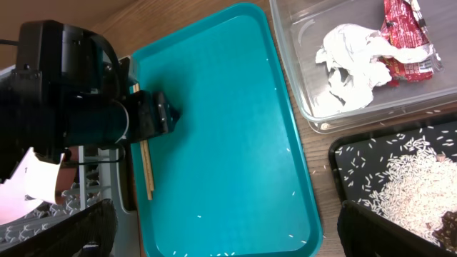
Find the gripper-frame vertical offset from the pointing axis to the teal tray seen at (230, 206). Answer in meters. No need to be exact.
For the arm to point straight at the teal tray seen at (230, 206), its up/down shift in the gripper's own frame is 0.20 m down.
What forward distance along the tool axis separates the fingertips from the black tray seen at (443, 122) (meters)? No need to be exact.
Approximately 0.19 m.
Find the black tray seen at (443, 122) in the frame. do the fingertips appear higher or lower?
In the frame, the fingertips appear lower than the black tray seen at (443, 122).
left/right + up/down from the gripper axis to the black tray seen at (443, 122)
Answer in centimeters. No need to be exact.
Shift 26 cm to the right and 4 cm down.
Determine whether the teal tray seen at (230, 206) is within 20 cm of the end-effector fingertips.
No.
